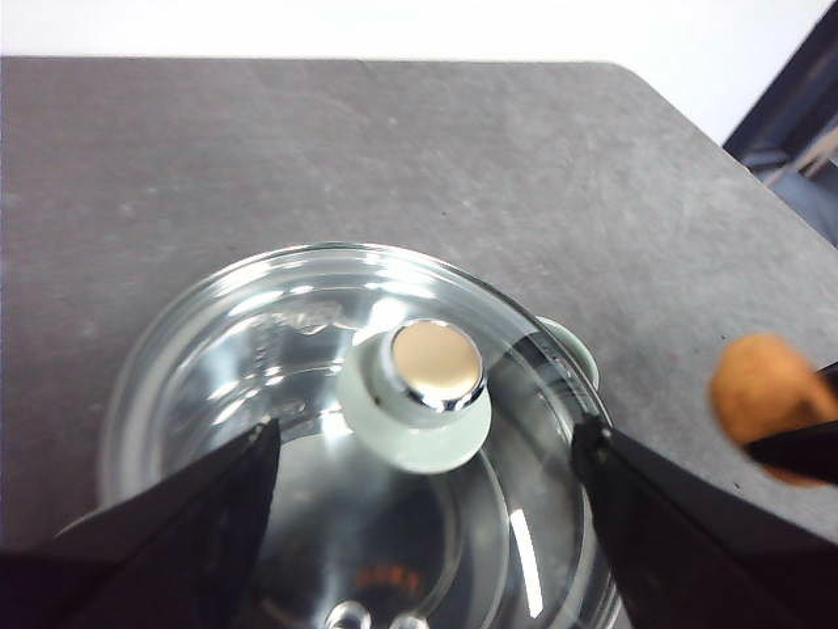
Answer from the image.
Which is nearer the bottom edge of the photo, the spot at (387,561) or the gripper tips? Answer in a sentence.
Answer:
The spot at (387,561) is nearer the bottom of the photo than the gripper tips.
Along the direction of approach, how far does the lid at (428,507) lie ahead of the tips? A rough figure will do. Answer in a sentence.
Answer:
Moving straight along its axis, the tool tip reaches the level of the lid at (428,507) after 19 centimetres.
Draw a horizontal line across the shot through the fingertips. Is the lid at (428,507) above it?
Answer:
No.
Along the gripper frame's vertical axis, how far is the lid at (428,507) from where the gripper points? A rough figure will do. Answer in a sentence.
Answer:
The up/down move of the end effector in its own frame that lines it up with the lid at (428,507) is 17 centimetres down.
